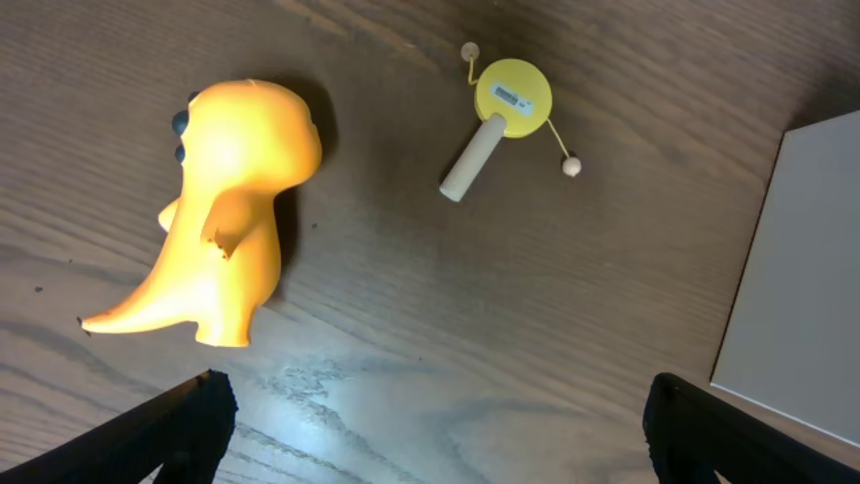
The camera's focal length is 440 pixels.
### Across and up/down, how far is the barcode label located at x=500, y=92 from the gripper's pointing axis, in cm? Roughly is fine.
Shift 4 cm right and 4 cm up.

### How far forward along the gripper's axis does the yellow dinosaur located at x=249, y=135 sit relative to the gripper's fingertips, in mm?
Looks like 143 mm.

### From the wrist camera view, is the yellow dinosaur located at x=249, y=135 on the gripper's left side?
yes

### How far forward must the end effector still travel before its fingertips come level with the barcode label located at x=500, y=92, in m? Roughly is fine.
It's 0.22 m.

